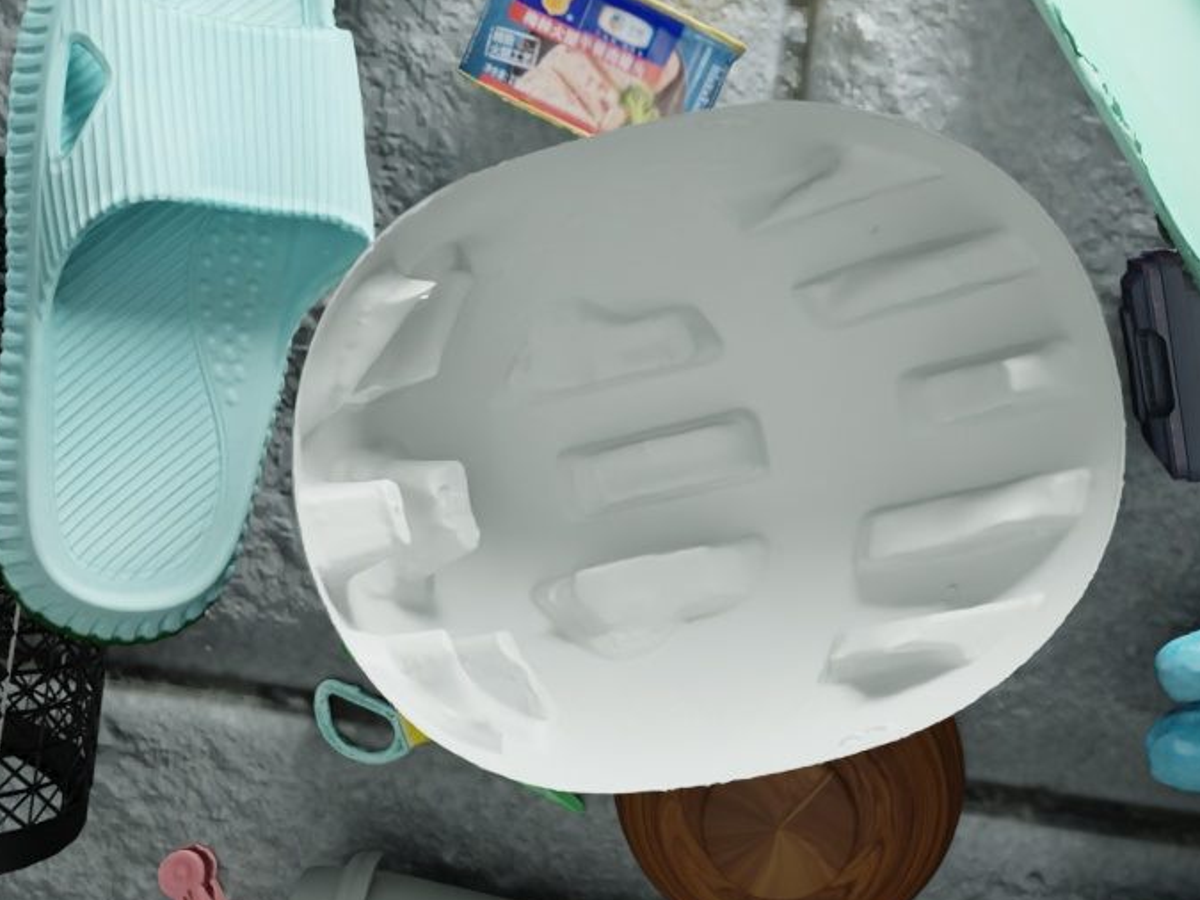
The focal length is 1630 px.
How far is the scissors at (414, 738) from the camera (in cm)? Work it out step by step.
Edges: (317, 684), (579, 813)
True span across the line of sight ≈ 12.4 cm
Span in pixels = sqrt((579 - 317)^2 + (813 - 684)^2) = 292 px
Depth = focal length * true span / span in pixels = 1630 * 12.4 / 292 = 69.2 cm
